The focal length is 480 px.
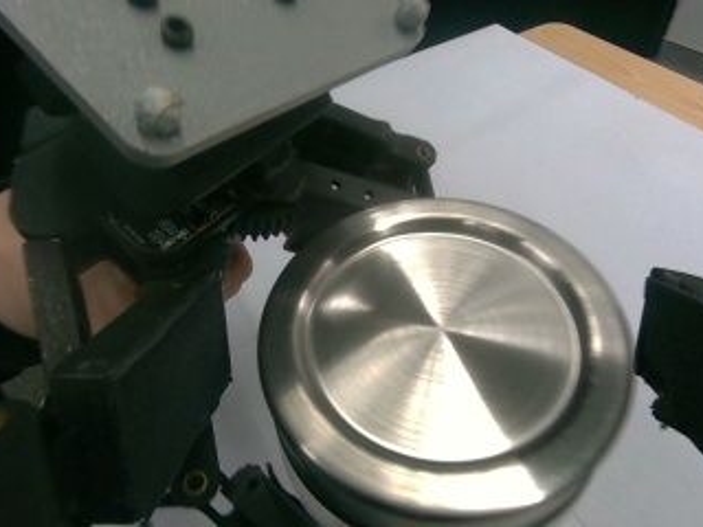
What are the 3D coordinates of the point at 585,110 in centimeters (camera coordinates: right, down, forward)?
(21.2, -13.8, 41.4)

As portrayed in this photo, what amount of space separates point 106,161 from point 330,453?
0.215 feet

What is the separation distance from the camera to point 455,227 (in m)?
0.105

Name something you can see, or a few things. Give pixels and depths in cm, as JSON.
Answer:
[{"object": "lid", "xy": [440, 352], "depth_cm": 8.0}]

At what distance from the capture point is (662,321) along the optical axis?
91 mm

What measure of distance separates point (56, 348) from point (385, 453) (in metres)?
0.059

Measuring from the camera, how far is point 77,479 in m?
0.066

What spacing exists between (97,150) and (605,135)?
16.00 inches

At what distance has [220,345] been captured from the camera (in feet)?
0.329

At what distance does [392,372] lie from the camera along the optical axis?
0.077m

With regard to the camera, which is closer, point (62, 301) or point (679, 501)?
point (62, 301)

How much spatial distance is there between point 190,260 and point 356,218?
3.6 cm

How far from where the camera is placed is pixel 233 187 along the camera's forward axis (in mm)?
103

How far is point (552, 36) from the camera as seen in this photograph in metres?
0.546

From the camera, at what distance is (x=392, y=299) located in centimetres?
9.2

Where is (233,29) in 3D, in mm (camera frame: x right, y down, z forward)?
(-16, -32, 67)

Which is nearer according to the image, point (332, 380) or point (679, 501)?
point (332, 380)
